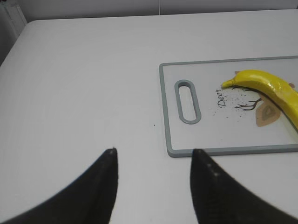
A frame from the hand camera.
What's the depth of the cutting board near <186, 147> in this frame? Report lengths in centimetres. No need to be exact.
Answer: 38 cm.
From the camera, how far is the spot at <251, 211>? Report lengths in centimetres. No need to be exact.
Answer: 7 cm.
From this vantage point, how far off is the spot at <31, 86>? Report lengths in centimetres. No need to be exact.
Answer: 51 cm.
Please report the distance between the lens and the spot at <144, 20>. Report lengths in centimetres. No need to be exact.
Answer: 66 cm.
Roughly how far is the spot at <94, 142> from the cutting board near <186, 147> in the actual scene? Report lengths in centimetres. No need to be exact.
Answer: 16 cm.
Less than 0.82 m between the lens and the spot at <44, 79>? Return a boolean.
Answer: True
